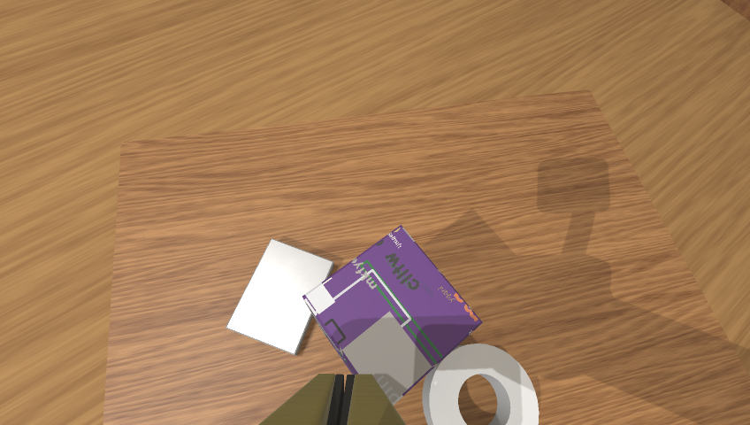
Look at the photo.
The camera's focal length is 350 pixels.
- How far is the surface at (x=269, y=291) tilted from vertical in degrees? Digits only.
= 90
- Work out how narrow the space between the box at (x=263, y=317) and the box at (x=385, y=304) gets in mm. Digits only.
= 6
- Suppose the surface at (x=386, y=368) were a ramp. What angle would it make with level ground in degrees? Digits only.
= 0
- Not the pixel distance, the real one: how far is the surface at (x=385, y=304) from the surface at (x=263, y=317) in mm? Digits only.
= 122
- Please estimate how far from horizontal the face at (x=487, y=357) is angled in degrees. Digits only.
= 0
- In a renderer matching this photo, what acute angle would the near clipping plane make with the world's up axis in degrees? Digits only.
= 66
